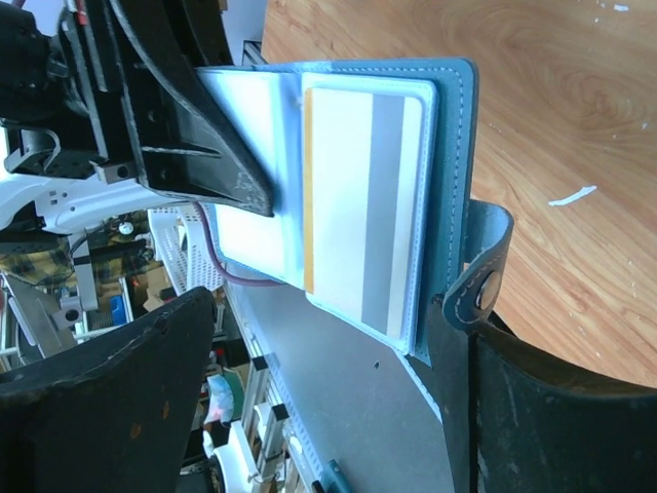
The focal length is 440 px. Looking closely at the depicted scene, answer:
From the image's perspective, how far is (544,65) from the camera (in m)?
0.28

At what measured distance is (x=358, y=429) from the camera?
567mm

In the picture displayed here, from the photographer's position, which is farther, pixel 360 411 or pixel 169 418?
pixel 360 411

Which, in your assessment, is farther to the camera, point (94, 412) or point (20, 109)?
point (20, 109)

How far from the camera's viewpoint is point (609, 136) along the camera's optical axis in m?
0.25

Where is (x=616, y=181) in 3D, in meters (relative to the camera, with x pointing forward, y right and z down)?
(0.249, 0.166, -0.038)

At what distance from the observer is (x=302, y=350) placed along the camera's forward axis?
70.4 cm

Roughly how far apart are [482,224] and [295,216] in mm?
82

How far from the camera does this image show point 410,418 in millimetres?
462

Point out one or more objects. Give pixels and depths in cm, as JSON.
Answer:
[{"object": "pale silvery card", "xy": [368, 196], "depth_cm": 15.5}]

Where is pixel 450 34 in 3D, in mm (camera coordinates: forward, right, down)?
(344, 96, -168)

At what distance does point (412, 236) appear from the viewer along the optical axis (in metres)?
0.15

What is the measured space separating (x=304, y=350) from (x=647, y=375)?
509 millimetres

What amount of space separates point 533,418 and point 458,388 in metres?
0.04

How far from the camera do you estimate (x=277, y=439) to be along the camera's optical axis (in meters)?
0.82

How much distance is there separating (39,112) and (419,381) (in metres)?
0.38

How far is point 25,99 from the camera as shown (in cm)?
24.9

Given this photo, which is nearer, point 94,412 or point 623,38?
point 94,412
